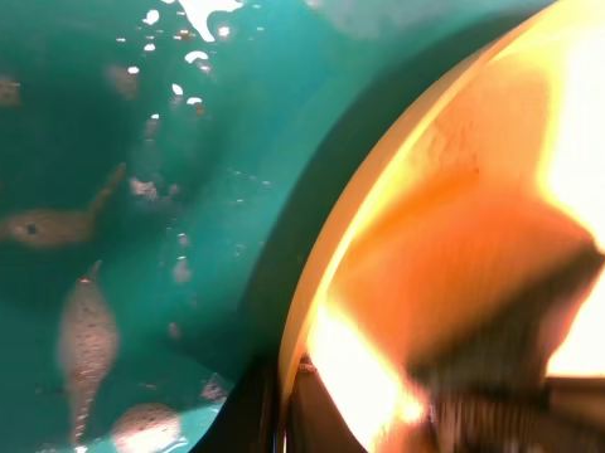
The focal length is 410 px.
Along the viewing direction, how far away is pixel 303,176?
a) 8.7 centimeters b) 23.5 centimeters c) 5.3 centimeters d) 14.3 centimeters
a
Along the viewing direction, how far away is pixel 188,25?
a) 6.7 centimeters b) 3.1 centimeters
a
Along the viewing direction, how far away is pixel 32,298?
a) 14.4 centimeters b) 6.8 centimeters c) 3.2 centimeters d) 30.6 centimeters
b
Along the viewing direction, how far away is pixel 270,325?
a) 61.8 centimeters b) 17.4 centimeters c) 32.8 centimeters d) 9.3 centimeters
d
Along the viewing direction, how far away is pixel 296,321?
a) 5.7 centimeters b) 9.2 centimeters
b
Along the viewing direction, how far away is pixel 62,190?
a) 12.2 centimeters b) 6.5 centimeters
b
